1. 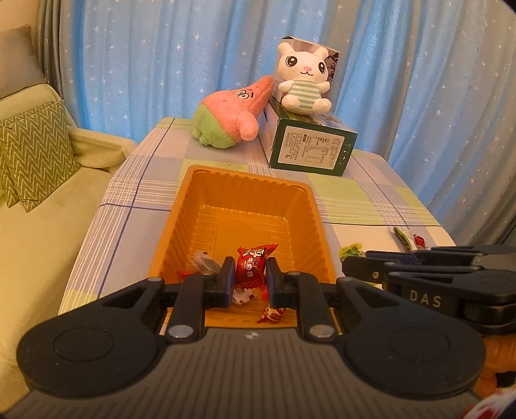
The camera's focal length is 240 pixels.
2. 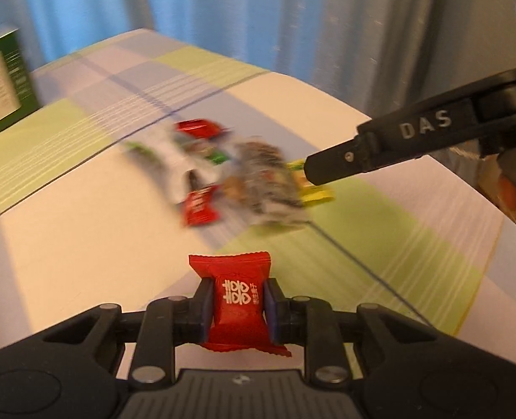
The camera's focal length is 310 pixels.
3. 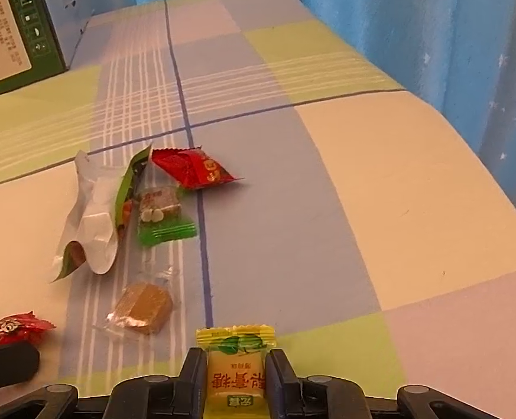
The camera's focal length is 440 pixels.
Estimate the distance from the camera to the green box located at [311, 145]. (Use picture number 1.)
546 millimetres.
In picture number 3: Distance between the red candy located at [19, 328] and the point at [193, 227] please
104 millimetres.
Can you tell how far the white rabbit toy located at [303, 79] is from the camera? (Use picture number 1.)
489 millimetres.
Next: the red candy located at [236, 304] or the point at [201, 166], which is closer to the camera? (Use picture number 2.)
The red candy located at [236, 304].
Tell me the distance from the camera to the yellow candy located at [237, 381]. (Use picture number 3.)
132 millimetres.
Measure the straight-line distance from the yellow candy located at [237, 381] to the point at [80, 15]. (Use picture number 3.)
550 millimetres.
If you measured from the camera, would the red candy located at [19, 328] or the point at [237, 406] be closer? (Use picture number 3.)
The point at [237, 406].
